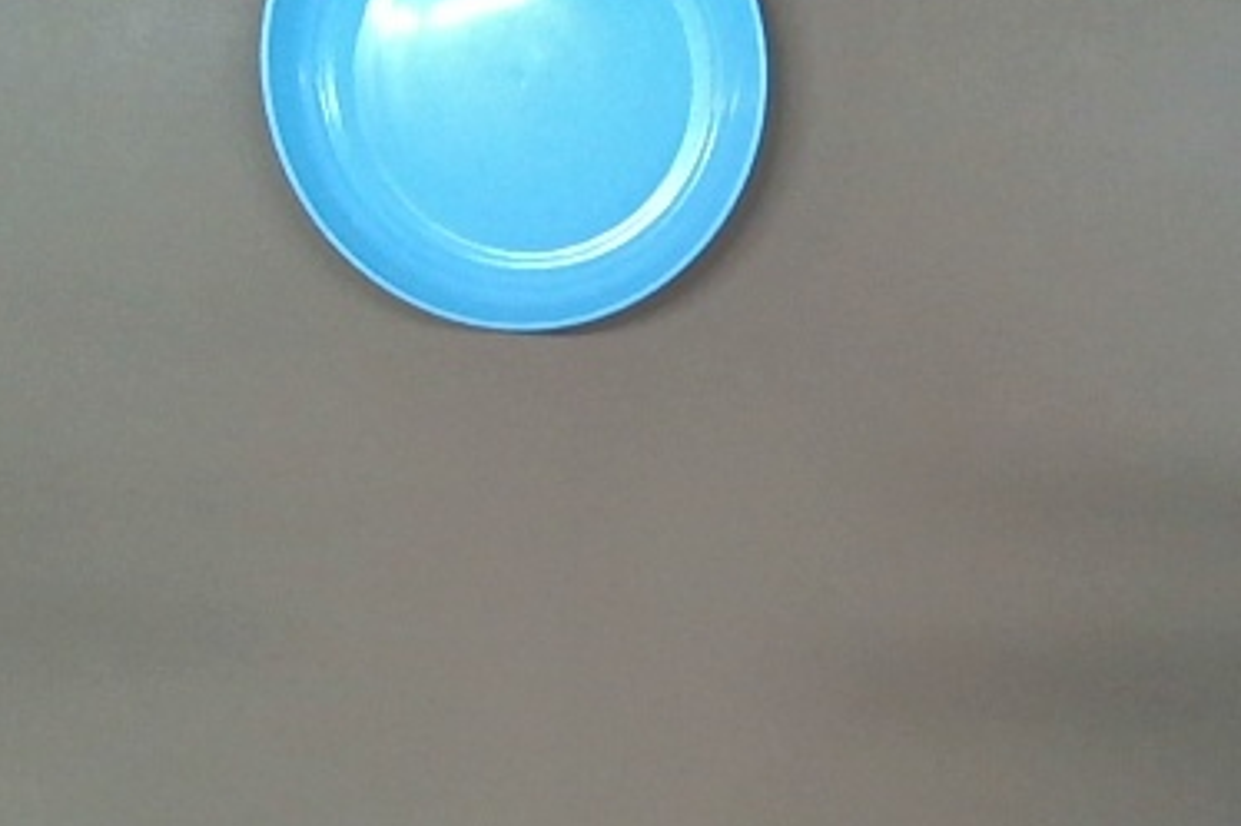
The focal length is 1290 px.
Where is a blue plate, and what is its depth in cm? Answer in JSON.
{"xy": [515, 51], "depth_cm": 51.3}
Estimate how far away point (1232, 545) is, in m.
0.568
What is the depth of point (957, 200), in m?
0.532
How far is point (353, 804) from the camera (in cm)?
60.3
